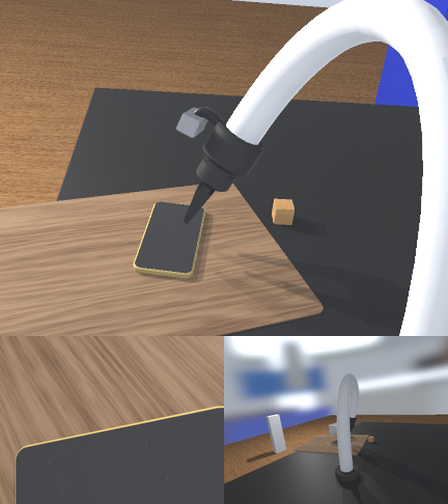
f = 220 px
Question: What's the camera depth reading for the phone at (146, 478)?
Answer: In camera coordinates, the phone at (146, 478) has a depth of 6 in.

Question: Which is closer: the spot at pixel (55, 501), the spot at pixel (51, 401)?
Answer: For the spot at pixel (55, 501) versus the spot at pixel (51, 401), closer to the camera is the spot at pixel (55, 501).

Question: Distance, the spot at pixel (51, 401) to the spot at pixel (22, 469)?
Answer: The actual distance between the spot at pixel (51, 401) and the spot at pixel (22, 469) is close to 2 in.

Question: How much distance lies between the spot at pixel (5, 384) and the phone at (146, 478), point to point?
Answer: From the spot at pixel (5, 384) to the phone at (146, 478) it is 6 in.

Question: How far from the camera would you say the spot at pixel (5, 384) is?
Answer: The camera depth at the spot at pixel (5, 384) is 8 in.

Question: What is the depth value of the spot at pixel (20, 454)?
Answer: From the lens, the spot at pixel (20, 454) is about 6 in away.

Question: Would you say the spot at pixel (22, 469) sits under 11 in away from the camera?
Answer: yes

